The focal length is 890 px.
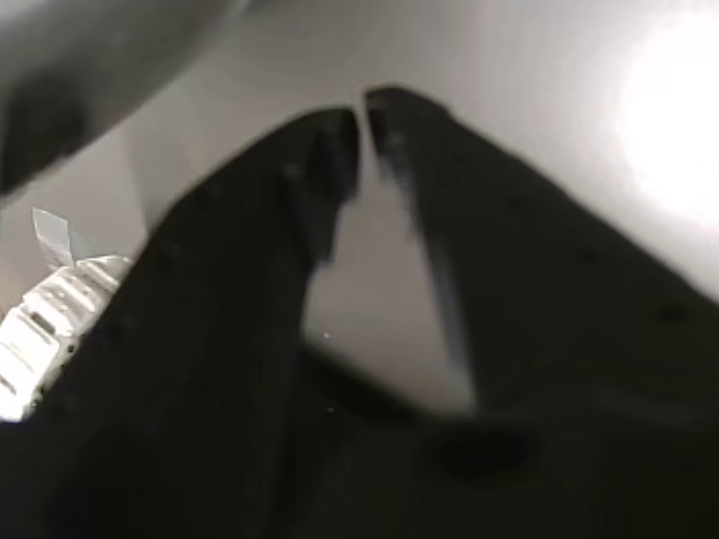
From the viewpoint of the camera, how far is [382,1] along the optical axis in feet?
0.66

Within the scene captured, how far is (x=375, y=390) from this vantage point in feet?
1.06

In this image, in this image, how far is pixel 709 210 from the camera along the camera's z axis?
0.18 metres

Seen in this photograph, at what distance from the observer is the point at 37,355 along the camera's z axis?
30.9cm

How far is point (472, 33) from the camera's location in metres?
0.19

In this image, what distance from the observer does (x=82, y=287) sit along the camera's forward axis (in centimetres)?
32.6

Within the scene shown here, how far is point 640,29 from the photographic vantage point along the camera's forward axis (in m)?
0.16

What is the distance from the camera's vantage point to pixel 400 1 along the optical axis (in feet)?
0.65

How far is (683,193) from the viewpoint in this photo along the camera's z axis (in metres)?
0.18
